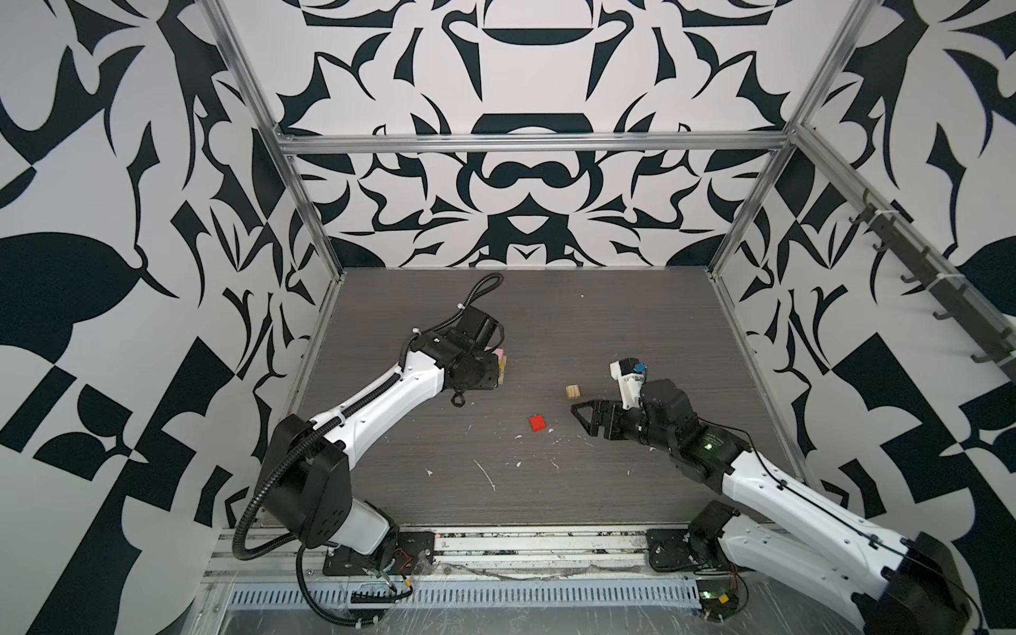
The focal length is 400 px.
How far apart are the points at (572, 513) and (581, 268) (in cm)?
72.7
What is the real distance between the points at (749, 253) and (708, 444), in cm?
75.0
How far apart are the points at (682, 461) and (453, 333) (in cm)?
39.9
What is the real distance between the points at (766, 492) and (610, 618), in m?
0.38
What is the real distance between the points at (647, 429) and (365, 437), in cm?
44.4
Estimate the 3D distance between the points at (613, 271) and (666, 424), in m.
0.70
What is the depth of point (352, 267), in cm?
126.7
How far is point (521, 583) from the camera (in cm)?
72.4
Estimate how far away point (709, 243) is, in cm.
119.7
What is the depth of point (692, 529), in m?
0.69
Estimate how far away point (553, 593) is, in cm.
71.7
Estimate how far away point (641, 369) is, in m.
0.72
